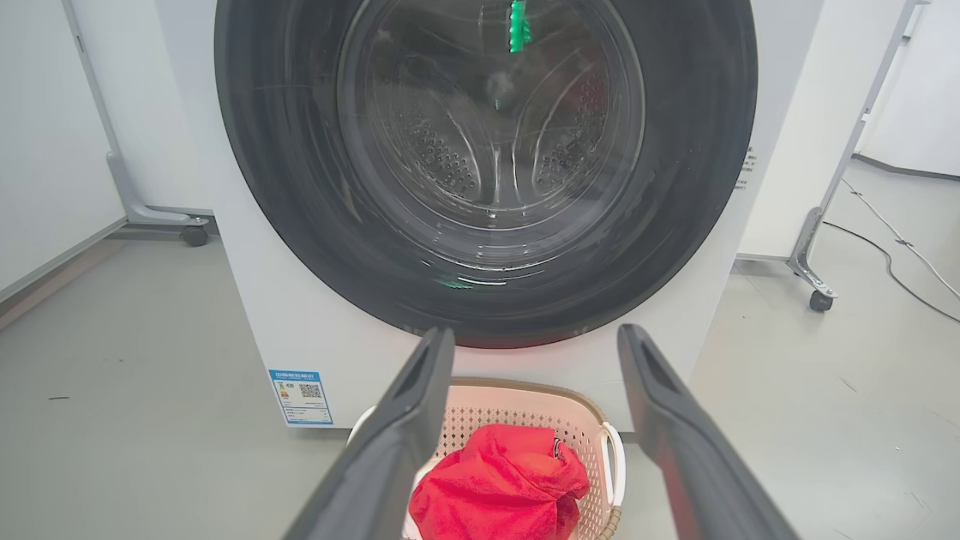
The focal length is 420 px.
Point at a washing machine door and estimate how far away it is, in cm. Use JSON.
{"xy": [485, 127], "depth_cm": 37.1}
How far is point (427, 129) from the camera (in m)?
0.37
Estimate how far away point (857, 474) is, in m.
0.66
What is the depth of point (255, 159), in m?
0.33
